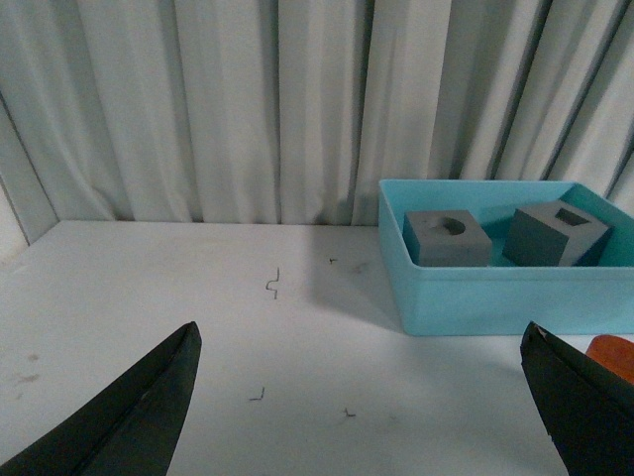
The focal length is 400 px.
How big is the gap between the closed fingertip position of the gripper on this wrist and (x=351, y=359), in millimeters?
349

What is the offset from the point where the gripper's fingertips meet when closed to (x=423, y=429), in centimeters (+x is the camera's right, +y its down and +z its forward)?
(9.0, 15.0, 26.1)

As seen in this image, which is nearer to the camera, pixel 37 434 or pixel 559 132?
pixel 37 434

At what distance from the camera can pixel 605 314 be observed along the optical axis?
1.468 feet

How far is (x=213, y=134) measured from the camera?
1.897 ft

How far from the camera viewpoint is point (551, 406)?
0.088 metres

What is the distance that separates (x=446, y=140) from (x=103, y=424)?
0.615m

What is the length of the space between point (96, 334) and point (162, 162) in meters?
0.274

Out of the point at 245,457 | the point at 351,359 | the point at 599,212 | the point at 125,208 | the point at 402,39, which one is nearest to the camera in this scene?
the point at 245,457

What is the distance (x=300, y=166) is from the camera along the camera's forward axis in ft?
1.993

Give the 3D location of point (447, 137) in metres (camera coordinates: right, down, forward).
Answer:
(0.199, -0.162, 0.600)

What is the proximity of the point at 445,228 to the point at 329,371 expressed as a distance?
9.49 inches

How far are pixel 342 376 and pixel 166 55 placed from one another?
468mm

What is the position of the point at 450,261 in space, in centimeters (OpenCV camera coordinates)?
(16.5, 2.2, 48.7)

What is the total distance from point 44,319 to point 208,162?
30.2 centimetres

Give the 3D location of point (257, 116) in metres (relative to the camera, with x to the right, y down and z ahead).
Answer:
(-0.086, -0.183, 0.569)

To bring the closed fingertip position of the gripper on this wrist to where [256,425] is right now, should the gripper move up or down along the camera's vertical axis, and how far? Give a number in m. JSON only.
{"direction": "down", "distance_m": 0.147}

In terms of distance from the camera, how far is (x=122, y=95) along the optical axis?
545 millimetres

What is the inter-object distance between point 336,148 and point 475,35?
0.237 metres

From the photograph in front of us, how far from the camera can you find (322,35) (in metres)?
0.505

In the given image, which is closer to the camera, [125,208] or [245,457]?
[245,457]

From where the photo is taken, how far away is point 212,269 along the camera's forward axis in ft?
1.855

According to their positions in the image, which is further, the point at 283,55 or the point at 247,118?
the point at 247,118

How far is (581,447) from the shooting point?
8.0cm

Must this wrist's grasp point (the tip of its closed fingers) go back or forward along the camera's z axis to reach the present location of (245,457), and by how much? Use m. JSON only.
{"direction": "forward", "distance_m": 0.235}

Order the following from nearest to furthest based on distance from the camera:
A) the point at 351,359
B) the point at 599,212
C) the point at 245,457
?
the point at 245,457 → the point at 351,359 → the point at 599,212

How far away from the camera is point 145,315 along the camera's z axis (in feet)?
1.593
